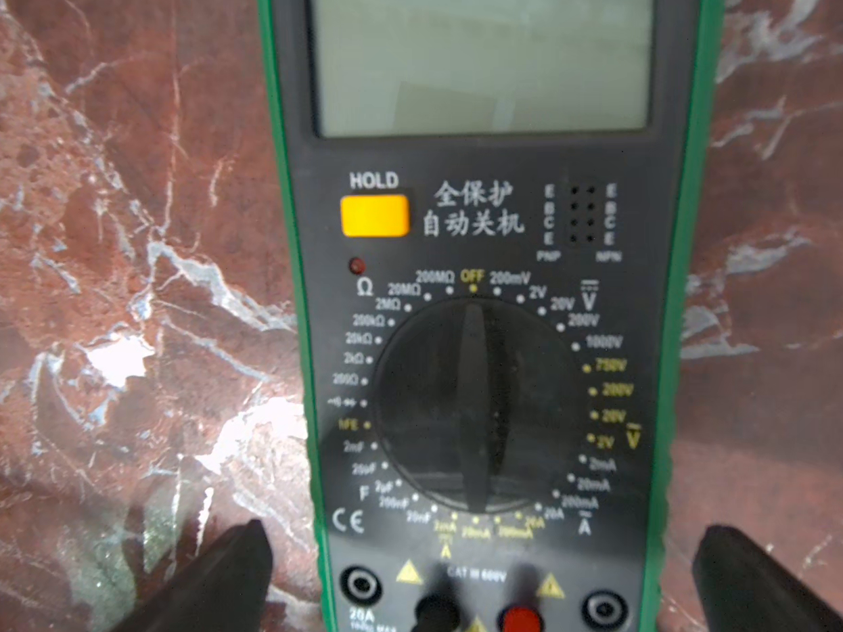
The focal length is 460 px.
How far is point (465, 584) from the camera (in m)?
0.101
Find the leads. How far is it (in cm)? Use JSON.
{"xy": [518, 627], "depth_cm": 9.9}
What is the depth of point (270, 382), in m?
0.129
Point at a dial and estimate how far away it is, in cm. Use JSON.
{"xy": [477, 404], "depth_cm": 9.2}
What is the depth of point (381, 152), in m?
0.087
